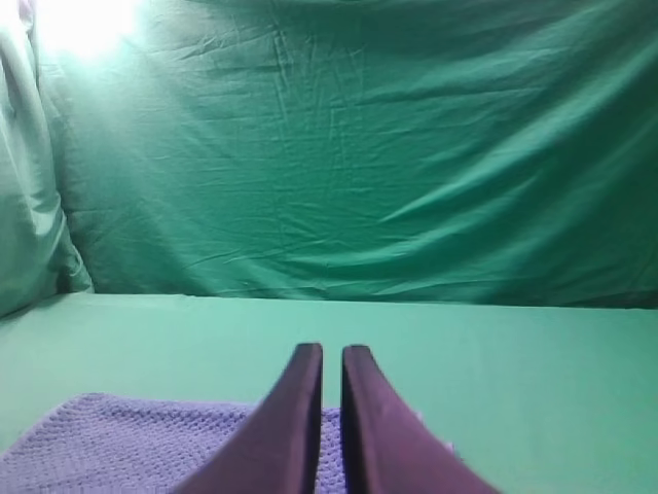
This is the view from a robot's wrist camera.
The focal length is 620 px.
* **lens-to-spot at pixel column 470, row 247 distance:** 78.7 centimetres
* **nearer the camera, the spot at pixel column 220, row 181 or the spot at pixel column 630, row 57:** the spot at pixel column 630, row 57
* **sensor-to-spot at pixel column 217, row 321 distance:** 81.1 centimetres
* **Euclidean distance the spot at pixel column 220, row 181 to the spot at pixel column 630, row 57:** 53.1 centimetres
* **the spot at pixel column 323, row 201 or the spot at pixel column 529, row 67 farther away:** the spot at pixel column 323, row 201
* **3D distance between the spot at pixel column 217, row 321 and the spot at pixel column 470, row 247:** 33.7 centimetres
